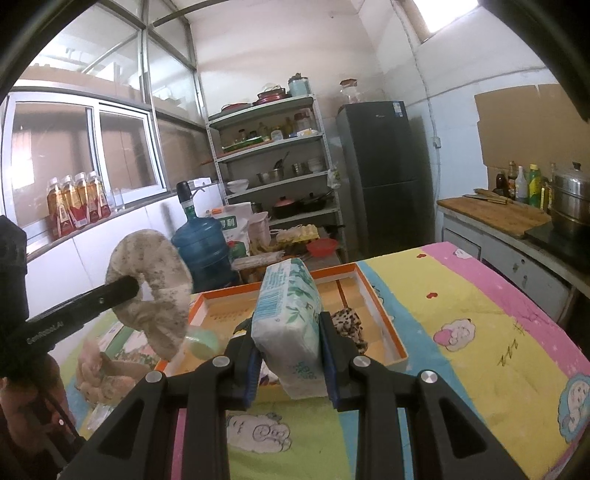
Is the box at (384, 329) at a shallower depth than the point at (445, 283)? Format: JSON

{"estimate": true}

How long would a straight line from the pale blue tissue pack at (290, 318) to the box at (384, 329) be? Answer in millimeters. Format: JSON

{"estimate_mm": 205}

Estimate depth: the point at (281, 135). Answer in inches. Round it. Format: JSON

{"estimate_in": 78}

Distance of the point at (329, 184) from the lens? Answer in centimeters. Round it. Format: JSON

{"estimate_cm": 189}

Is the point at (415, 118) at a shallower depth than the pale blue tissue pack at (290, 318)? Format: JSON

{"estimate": false}

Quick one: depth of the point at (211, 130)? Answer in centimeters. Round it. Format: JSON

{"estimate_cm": 180}

